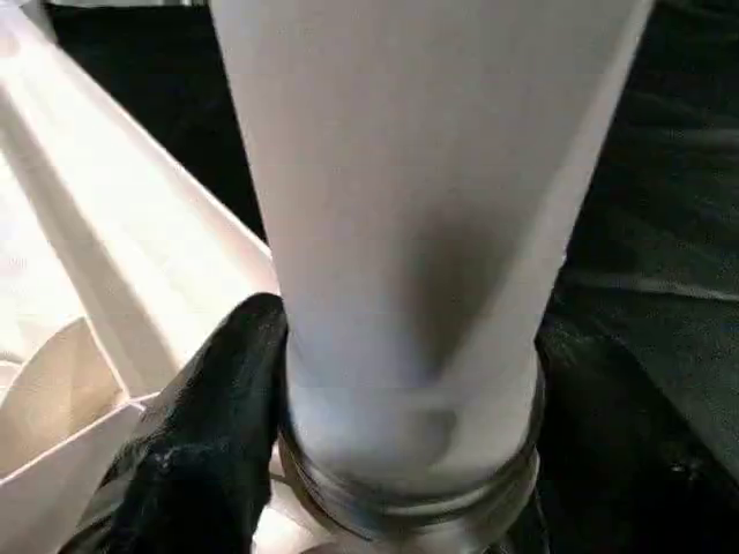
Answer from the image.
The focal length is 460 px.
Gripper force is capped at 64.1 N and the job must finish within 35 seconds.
> What's the distance from my viewpoint to the spot at column 419, row 367 in millimeters?
63 mm
> Looking at this photo, is the spot at column 246, row 394 or the point seen at column 416, row 231 farther from where the picture was taken?
The spot at column 246, row 394
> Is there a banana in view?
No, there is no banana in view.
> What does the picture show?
A large, pale tube-shaped piece sits between two black gripper fingers, with white ribbed parts on the left and dark material behind.
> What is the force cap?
64.1 N
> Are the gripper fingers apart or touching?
The fingers are apart, with one on each side of the white tube-like piece.
> Guess how far the spot at column 647, row 388 is from the lens. (Unit: millimeters)
69 mm
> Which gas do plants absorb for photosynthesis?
Plants absorb carbon dioxide for photosynthesis.
